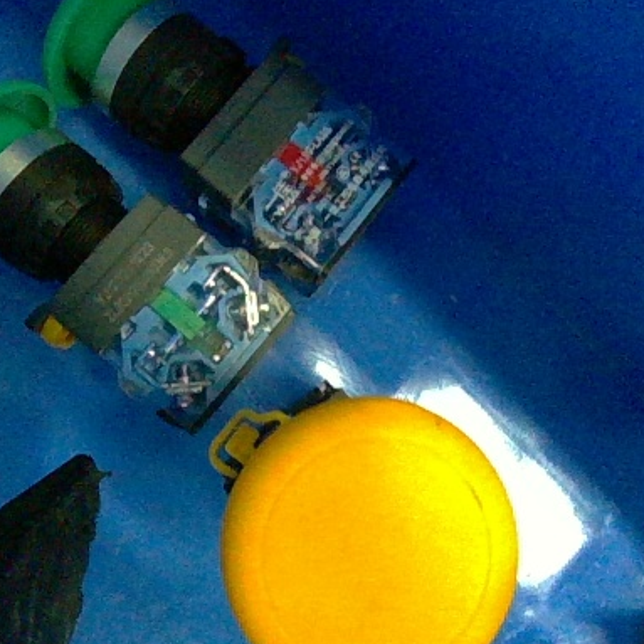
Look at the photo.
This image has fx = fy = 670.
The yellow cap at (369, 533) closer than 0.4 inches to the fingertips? No.
